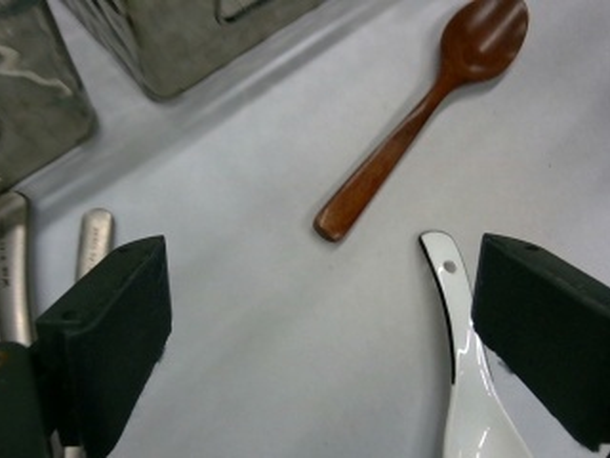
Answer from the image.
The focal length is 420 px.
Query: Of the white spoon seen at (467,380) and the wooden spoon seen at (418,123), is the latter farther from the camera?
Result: yes
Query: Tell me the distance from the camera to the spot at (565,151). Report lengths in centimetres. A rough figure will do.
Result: roughly 24cm
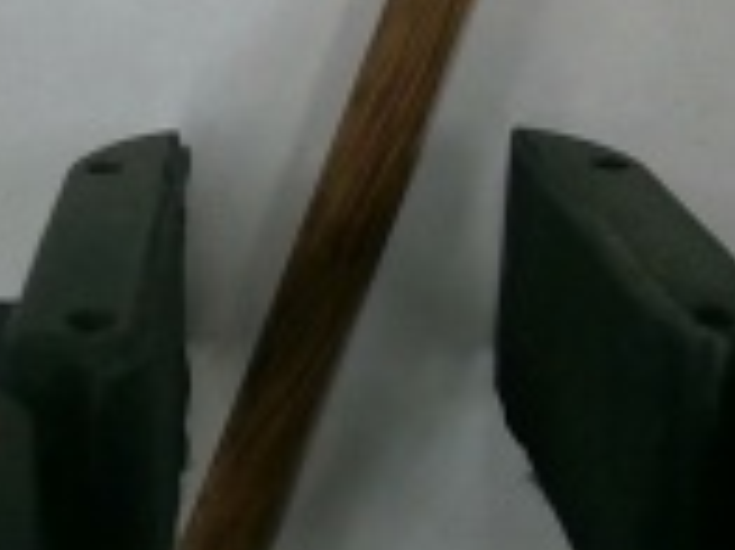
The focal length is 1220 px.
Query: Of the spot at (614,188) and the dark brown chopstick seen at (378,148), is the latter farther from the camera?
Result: yes
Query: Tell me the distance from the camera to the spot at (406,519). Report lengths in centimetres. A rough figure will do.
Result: roughly 12cm
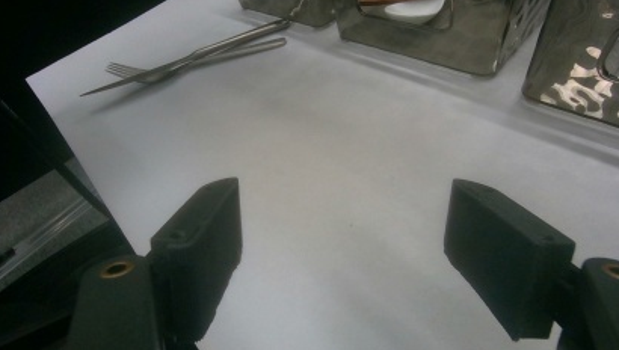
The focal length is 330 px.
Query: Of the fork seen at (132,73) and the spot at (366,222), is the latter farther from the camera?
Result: no
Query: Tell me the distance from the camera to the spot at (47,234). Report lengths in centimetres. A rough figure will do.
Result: roughly 129cm
